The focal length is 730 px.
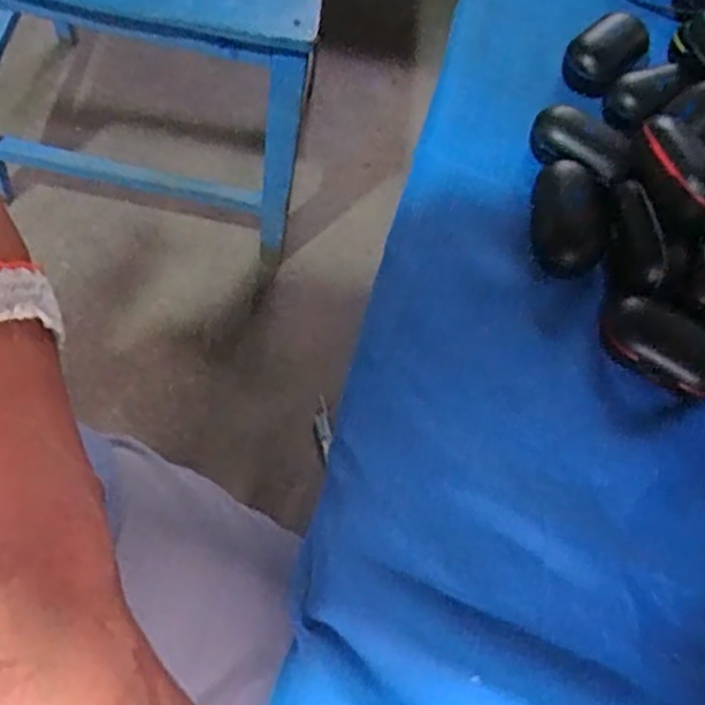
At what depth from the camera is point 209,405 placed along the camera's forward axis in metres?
0.999

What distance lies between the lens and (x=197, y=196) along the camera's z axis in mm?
1010

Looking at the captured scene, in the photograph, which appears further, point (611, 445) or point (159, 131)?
point (159, 131)

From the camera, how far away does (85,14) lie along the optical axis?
2.397 ft

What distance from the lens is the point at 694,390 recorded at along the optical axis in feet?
1.180

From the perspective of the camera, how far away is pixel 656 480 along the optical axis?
0.351m

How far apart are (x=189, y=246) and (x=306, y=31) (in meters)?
0.461

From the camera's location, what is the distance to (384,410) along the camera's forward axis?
0.354m

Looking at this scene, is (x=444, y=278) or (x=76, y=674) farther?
(x=444, y=278)

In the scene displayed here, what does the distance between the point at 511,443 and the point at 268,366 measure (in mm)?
704

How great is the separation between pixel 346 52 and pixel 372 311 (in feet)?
3.422

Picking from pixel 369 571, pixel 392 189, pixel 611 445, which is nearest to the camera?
pixel 369 571

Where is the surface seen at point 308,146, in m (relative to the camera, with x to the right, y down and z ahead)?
(-0.075, -0.357, 1.258)

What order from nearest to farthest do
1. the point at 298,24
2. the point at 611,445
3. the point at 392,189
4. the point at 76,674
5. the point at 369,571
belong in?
the point at 76,674 → the point at 369,571 → the point at 611,445 → the point at 298,24 → the point at 392,189

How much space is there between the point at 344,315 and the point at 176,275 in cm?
25.5

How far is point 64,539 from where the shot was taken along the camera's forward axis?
0.278 m

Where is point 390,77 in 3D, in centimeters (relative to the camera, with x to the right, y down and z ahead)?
(6.9, -50.0, 130.2)

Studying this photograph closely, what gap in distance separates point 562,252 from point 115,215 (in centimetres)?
87.2

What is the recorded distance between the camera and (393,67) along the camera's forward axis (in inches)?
51.22

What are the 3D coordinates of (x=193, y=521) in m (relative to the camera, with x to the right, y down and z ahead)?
(-0.087, 0.092, 0.419)

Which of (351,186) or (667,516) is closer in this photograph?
(667,516)

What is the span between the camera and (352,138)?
48.08 inches

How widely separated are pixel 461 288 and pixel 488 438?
0.272 ft
